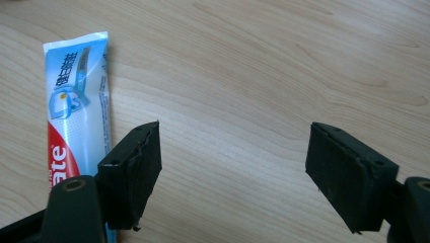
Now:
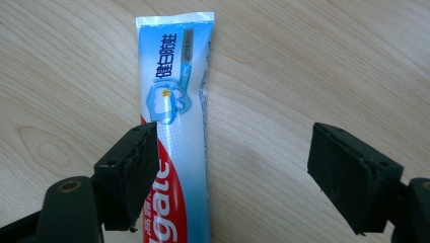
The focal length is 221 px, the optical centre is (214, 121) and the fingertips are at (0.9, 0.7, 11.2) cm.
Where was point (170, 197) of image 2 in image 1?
[67, 173]
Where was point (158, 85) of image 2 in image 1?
[57, 91]
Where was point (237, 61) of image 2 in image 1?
[134, 66]
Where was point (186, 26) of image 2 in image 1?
[85, 45]
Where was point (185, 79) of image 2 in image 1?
[81, 84]
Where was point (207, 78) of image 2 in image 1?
[107, 83]
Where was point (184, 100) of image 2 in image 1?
[80, 99]
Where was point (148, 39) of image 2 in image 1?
[53, 59]
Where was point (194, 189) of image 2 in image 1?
[90, 167]
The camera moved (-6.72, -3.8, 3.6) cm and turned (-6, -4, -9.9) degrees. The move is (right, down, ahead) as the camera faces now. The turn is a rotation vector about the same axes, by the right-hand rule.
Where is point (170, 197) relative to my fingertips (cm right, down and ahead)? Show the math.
Same point in image 1: (67, 173)
Lens distortion: small
With the camera's turn undone = (67, 173) rotated by (6, 4, 9.9) degrees = (86, 124)
Parallax in x = 86 - 170 = -84 px
Pixels from centre = 86 - 214 = -128 px
Depth = (focal length × move right - pixels from centre × move ahead) / parallax = (221 × (-6.72) - (-128) × 3.6) / (-84) = (-1485.12 - (-460.8)) / (-84) = -1024.32 / (-84) = 12.2 cm
Right of the camera = (x - centre x) × depth / focal length = (170 - 214) × 12.2 / 221 = -2.4 cm
Down from the camera = (y - centre y) × depth / focal length = (197 - 121) × 12.2 / 221 = 4.2 cm
From the fingertips = (right, down, depth) - fingertips = (-2.4, 4.2, 12.2) - (0.9, 0.7, 11.2) = (-3.3, 3.5, 1.0) cm
Would the fingertips close on that exact spot? no
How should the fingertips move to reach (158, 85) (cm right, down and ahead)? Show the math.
Same point in image 1: (57, 91)
Lens distortion: small
With the camera's turn undone = (57, 91) rotated by (6, 4, 9.9) degrees = (85, 44)
Parallax in x = 85 - 158 = -73 px
Pixels from centre = 85 - 214 = -129 px
Depth = (focal length × move right - pixels from centre × move ahead) / parallax = (221 × (-6.72) - (-129) × 3.6) / (-73) = (-1485.12 - (-464.4)) / (-73) = -1020.72 / (-73) = 14.0 cm
Right of the camera = (x - centre x) × depth / focal length = (158 - 214) × 14.0 / 221 = -3.5 cm
Down from the camera = (y - centre y) × depth / focal length = (85 - 121) × 14.0 / 221 = -2.3 cm
From the fingertips = (right, down, depth) - fingertips = (-3.5, -2.3, 14.0) - (0.9, 0.7, 11.2) = (-4.4, -3.0, 2.8) cm
Would the fingertips close on that exact spot? no
